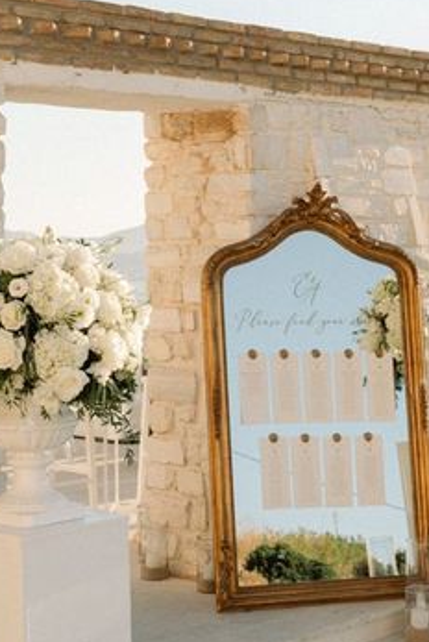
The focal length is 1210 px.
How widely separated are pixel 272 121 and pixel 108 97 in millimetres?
1033

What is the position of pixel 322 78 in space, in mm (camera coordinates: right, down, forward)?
(609, -1365, 6751)

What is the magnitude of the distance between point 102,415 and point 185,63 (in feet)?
7.97

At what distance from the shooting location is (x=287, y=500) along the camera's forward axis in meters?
6.49

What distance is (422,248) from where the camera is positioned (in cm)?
733

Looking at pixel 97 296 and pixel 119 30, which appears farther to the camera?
pixel 119 30

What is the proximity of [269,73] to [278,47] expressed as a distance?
0.15m

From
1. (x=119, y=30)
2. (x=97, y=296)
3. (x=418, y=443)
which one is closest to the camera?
(x=97, y=296)

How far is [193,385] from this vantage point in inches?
269

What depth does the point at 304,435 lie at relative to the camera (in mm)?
6566

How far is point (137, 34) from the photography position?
5.76m

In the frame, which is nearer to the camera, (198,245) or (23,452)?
(23,452)

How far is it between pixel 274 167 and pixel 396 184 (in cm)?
96

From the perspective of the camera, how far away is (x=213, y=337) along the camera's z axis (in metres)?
6.43

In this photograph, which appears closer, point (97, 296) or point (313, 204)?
point (97, 296)

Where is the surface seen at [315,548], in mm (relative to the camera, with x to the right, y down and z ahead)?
(543, 1224, 6490)

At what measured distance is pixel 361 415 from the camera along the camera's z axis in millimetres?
6684

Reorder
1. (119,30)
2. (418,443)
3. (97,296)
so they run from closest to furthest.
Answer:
(97,296) < (119,30) < (418,443)

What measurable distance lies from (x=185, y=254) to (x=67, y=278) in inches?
110

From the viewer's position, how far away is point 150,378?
7034 millimetres

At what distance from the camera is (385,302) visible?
6848mm

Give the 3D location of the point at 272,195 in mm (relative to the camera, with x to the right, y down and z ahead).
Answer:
(322, -694, 6631)

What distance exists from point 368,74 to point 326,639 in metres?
3.18
